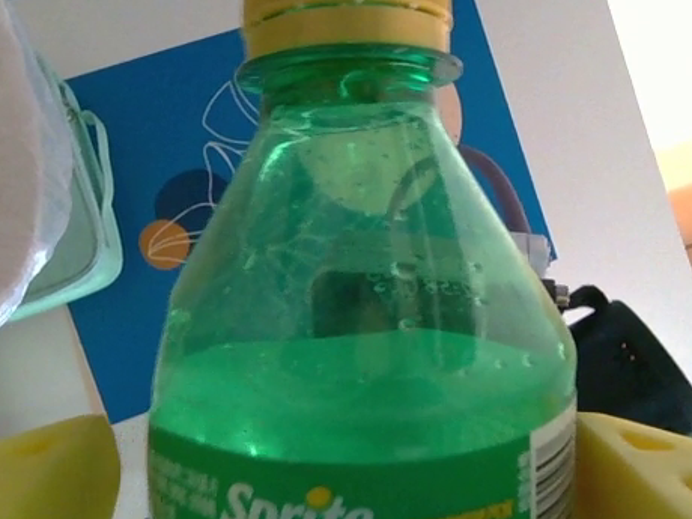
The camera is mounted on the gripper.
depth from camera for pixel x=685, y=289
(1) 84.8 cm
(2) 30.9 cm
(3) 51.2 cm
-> (1)
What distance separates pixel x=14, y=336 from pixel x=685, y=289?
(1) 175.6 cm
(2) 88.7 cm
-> (2)
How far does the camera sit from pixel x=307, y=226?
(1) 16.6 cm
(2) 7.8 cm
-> (2)
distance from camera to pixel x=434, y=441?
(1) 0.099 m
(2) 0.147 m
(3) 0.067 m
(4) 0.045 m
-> (3)
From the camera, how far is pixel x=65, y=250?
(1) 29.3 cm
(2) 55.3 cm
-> (2)
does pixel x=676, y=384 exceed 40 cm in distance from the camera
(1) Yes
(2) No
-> (2)
